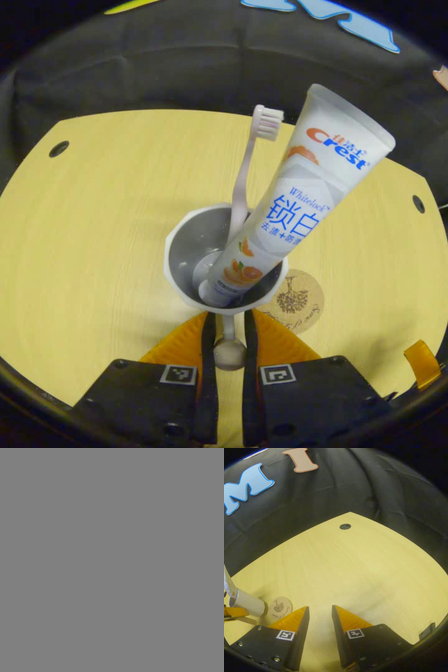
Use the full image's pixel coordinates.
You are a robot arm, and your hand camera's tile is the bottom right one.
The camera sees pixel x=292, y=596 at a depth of 0.265 meters.
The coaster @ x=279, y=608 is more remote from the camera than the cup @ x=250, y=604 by 0.063 meters.
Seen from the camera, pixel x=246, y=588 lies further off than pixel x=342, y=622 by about 0.223 meters.
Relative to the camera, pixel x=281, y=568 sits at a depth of 0.363 meters.
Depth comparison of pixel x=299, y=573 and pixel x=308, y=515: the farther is pixel x=308, y=515.
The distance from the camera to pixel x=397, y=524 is 0.505 meters.
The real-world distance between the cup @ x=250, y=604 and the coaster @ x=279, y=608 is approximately 0.092 meters.
